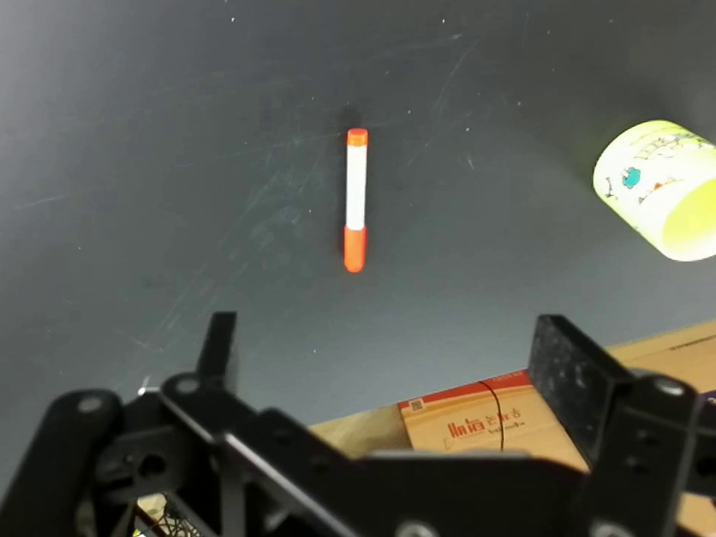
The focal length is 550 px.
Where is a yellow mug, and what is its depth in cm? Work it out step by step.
Location: (664, 179)
Edges: (650, 243), (706, 140)
Size in the image = √((706 - 650)² + (243 - 140)²) = 117 px
Physical size ≈ 9.2 cm
Distance from the camera = focal length × physical size / size in the image = 550 × 9.2 / 117 = 43.2 cm
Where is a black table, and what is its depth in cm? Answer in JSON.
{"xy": [30, 299], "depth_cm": 52.8}
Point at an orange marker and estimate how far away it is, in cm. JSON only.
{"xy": [356, 198], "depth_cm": 47.8}
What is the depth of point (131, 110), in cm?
42.9
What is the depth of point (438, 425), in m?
1.68
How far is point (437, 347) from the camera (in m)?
0.63
